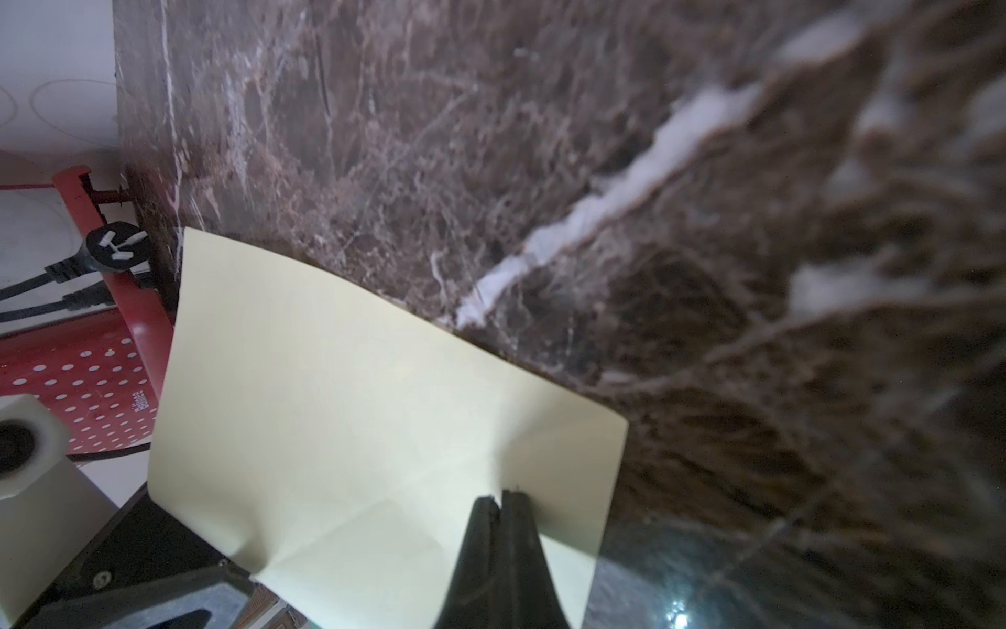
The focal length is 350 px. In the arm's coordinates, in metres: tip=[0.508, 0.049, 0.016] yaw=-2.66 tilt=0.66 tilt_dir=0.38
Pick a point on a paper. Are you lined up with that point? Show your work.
Paper: at (340, 424)
Where the gripper would land if it went straight down: (509, 505)
Gap right in the picture ≈ -0.071 m
Gap up in the picture ≈ -0.004 m
Picture right, in the arm's axes = (cos(yaw), sin(yaw)) = (cos(-2.66), sin(-2.66)) = (-0.886, -0.463)
Picture up, in the arm's axes = (-sin(yaw), cos(yaw)) = (0.463, -0.886)
Move = gap right * picture right + gap up * picture up = -0.071 * (-0.886, -0.463) + (-0.004) * (0.463, -0.886) = (0.061, 0.036) m
New position = tip + move = (0.508, 0.049) + (0.061, 0.036) = (0.569, 0.085) m
Distance to move = sqrt(0.061^2 + 0.036^2) = 0.071 m
Lined up (within 0.02 m)? 0.071 >= 0.02, so no
